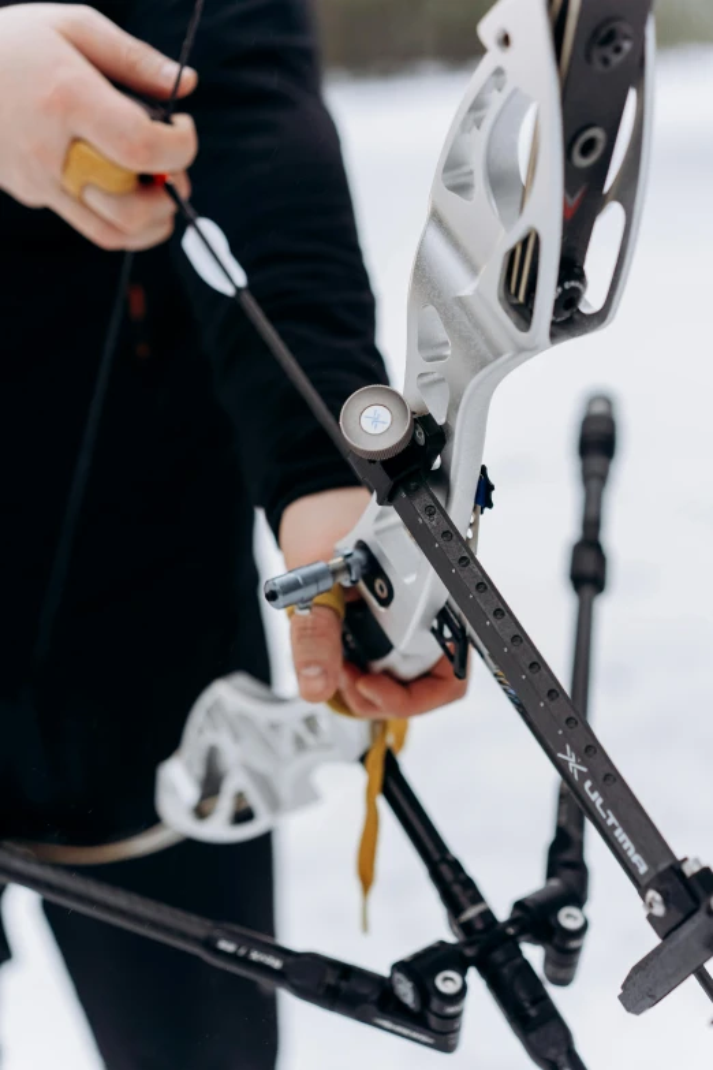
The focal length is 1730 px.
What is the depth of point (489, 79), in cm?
58.3
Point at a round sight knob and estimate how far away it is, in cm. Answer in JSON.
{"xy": [377, 422], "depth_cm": 64.5}
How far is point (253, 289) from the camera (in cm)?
83.1
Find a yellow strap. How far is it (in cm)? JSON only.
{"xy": [372, 764], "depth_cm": 83.8}
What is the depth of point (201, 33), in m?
0.838
